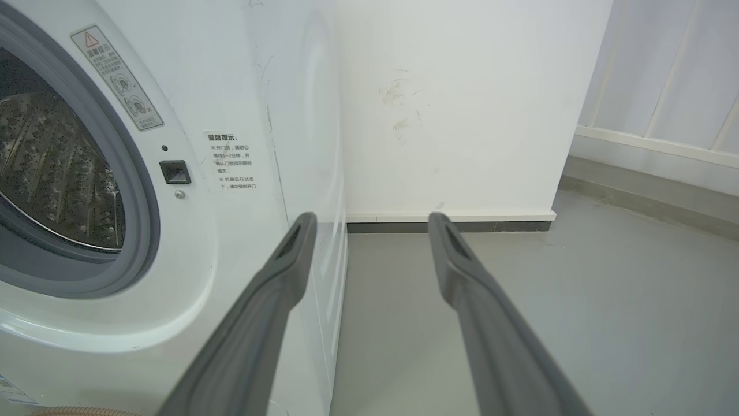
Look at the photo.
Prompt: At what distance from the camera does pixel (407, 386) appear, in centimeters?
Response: 55.3 centimeters

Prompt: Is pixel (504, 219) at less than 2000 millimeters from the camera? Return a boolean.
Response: true

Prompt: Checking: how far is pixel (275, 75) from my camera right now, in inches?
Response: 9.0 inches

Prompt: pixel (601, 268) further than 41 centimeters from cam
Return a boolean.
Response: true

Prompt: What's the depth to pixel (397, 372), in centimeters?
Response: 57.9 centimeters

